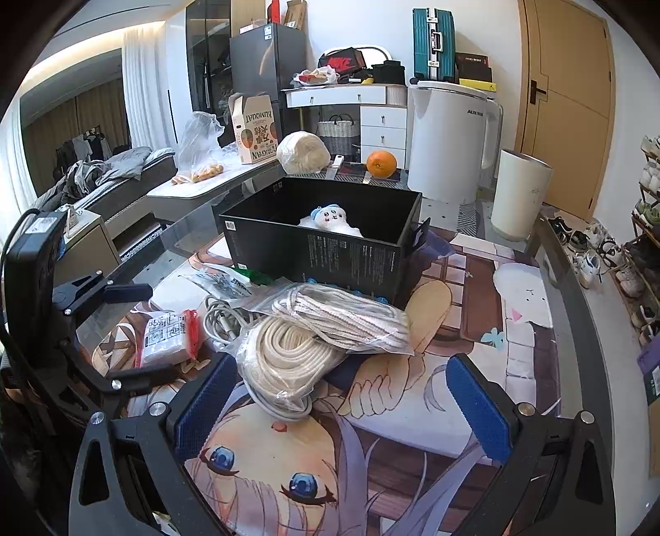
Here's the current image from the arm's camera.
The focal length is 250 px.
**Would you say the surface at column 305, row 245 sits under 10 cm away from the camera?
A: No
B: Yes**
A: No

**Next, the distance between the surface at column 305, row 245 and the surface at column 298, row 157.
A: 102.1 cm
B: 63.6 cm
C: 39.7 cm**
C: 39.7 cm

**How far is the surface at column 252, row 163 from where the picture was taken?
A: 100.1 cm
B: 48.6 cm
C: 206.1 cm
D: 23.6 cm**
A: 100.1 cm

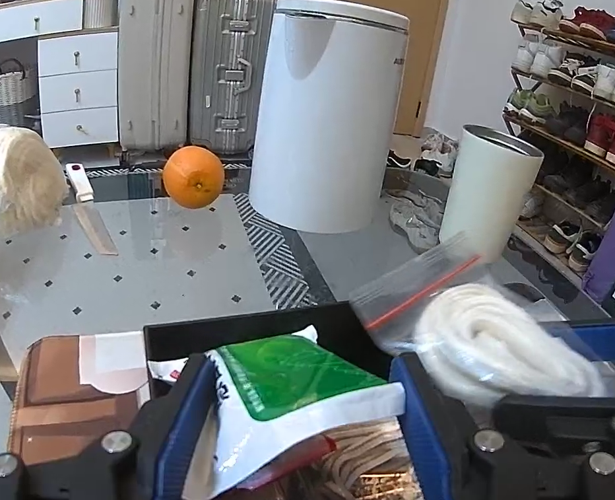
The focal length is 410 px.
**Would you say the surface at column 444, row 467 sits under 3 cm away from the camera?
A: No
B: Yes**
A: No

**Next, the distance between the surface at column 57, row 117 and the surface at column 41, row 201.
A: 83.7 cm
B: 139.4 cm**
B: 139.4 cm

**How far is the surface at column 41, row 201 from where the picture was taken?
A: 32.7 cm
B: 63.7 cm
C: 16.8 cm
D: 8.6 cm**
A: 32.7 cm

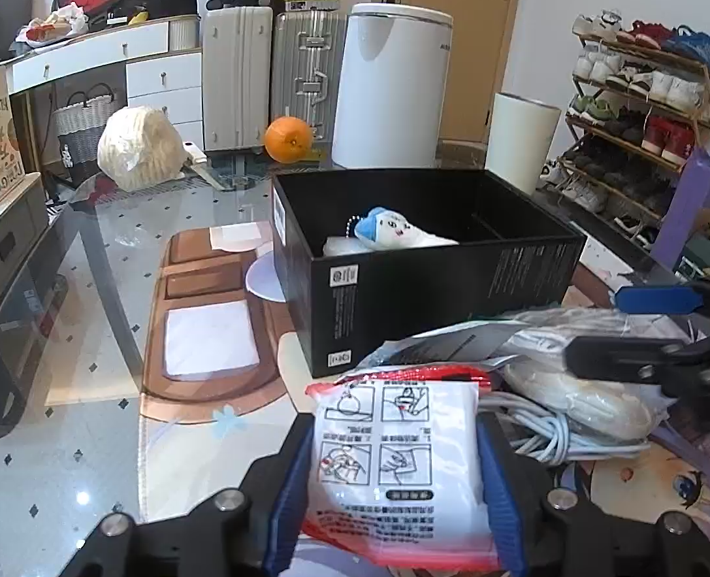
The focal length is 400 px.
**Would you say the surface at column 252, row 85 sits under 80 cm away from the camera?
A: Yes
B: No**
B: No

**Next, the distance between the surface at column 662, row 376 and the surface at column 536, row 92.
A: 449.6 cm
B: 245.8 cm**
B: 245.8 cm

**How far is the surface at column 618, row 346 from where the picture was taken?
A: 13.2 cm
B: 7.0 cm
C: 47.0 cm
D: 24.9 cm**
A: 13.2 cm

